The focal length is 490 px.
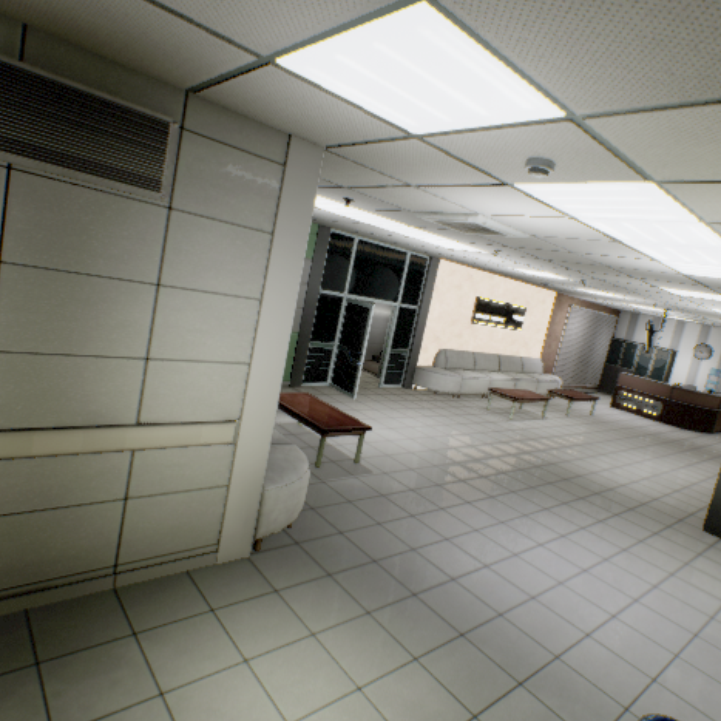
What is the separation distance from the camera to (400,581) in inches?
166

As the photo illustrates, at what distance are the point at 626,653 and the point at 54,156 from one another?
5.12 meters

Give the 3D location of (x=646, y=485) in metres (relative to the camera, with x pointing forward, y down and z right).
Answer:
(8.26, 2.09, 4.82)

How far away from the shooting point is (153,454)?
3.45m

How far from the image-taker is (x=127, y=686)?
277 centimetres

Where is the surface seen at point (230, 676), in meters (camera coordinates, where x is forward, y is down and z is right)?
(2.96, 1.84, -0.75)

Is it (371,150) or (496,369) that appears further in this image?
(496,369)

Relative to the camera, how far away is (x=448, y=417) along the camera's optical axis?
10220mm

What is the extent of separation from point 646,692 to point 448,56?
4.18 meters

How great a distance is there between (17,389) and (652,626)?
5.14 metres

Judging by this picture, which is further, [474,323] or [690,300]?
[474,323]

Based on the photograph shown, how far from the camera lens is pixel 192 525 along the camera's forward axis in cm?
378

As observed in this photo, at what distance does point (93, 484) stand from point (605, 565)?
490 cm

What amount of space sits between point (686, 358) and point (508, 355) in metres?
7.66

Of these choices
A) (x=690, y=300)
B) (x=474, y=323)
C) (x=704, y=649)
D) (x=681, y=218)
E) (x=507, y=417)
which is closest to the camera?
(x=681, y=218)

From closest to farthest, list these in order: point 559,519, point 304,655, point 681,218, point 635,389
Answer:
point 304,655 → point 681,218 → point 559,519 → point 635,389

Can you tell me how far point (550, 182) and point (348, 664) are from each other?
3.42 m

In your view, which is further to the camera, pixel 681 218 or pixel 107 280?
pixel 681 218

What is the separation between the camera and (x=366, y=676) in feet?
10.3

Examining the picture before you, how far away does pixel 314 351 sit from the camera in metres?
10.4

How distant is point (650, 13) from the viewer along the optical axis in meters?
1.34

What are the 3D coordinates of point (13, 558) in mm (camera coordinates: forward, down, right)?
(3069, 1182, -2082)

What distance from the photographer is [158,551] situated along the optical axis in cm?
366
